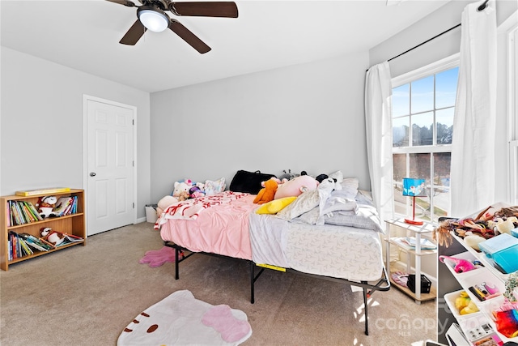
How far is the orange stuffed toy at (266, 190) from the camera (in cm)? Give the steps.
Edges: (272, 178), (258, 204)
True span: about 34.0 cm
Span in the image = sqrt((272 - 258)^2 + (204 - 178)^2) = 30 px
Focal length: about 220 px
Distance from the camera = focal length * true span / span in the image = 220 * 34.0 / 30 = 249.3 cm
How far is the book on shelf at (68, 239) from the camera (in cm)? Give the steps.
Edges: (52, 240), (84, 240)
True span: about 43.7 cm
Span in the image = 84 - 52 = 32 px
Distance from the camera = focal length * true span / span in the image = 220 * 43.7 / 32 = 300.4 cm
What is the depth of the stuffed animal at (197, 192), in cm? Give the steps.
Edges: (188, 193), (204, 193)
True span: about 26.8 cm
Span in the image = 204 - 188 = 16 px
Distance from the camera = focal length * true span / span in the image = 220 * 26.8 / 16 = 368.5 cm
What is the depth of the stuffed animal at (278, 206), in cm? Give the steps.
Edges: (256, 213), (296, 197)
True span: about 38.0 cm
Span in the image = sqrt((296 - 256)^2 + (213 - 197)^2) = 43 px
Distance from the camera = focal length * true span / span in the image = 220 * 38.0 / 43 = 194.4 cm
